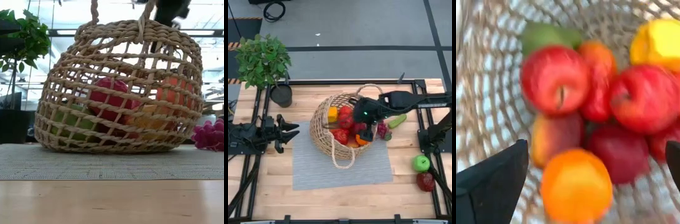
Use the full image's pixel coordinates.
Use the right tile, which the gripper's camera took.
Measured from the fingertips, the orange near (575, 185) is 8 cm away.
